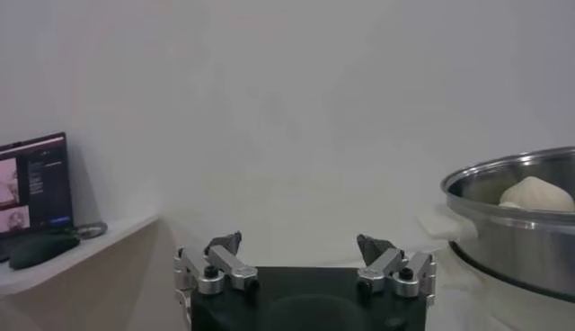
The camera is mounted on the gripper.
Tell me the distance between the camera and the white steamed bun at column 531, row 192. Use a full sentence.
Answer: By my estimate, the white steamed bun at column 531, row 192 is 0.379 m from the camera.
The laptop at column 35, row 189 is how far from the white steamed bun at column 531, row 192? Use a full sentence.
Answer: The actual distance between the white steamed bun at column 531, row 192 and the laptop at column 35, row 189 is close to 1.031 m.
